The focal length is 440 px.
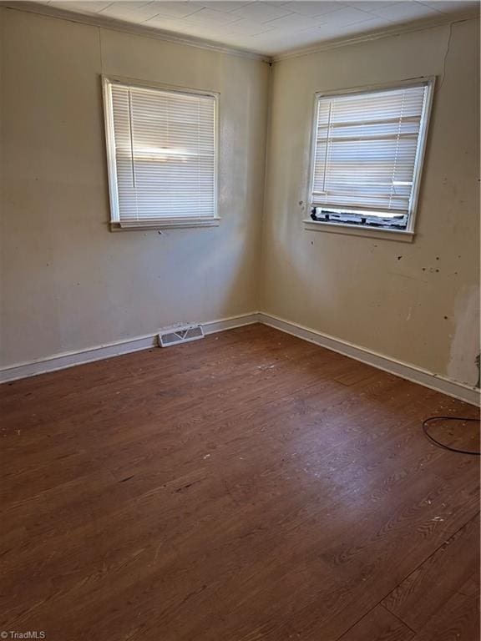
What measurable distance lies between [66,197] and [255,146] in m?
1.90

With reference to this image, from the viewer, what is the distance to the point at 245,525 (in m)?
2.01

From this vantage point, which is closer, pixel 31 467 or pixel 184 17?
pixel 31 467

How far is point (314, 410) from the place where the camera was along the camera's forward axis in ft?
9.82

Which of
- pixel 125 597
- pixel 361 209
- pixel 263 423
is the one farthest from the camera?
pixel 361 209

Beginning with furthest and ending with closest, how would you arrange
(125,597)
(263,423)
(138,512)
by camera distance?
(263,423) > (138,512) > (125,597)

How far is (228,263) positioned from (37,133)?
6.49ft

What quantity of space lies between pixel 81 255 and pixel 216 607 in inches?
103

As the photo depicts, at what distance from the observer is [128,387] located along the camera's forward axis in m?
3.23

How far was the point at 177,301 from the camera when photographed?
4055 mm

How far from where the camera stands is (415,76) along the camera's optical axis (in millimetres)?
3025

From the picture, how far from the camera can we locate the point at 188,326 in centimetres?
419

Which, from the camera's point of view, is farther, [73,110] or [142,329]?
[142,329]

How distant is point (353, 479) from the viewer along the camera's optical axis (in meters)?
2.32

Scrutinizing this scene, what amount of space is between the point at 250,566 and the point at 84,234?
8.55 ft

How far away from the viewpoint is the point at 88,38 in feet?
9.96

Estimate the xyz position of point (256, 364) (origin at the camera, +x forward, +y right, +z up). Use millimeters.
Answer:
(3695, 138, -371)

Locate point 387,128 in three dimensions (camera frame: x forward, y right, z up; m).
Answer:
(3.25, 1.09, 1.43)

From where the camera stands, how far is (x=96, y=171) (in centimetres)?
329

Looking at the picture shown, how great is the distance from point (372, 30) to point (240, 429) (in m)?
2.94

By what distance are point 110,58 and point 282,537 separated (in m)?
3.30

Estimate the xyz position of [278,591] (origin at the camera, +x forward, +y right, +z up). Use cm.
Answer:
(169, 15, -105)
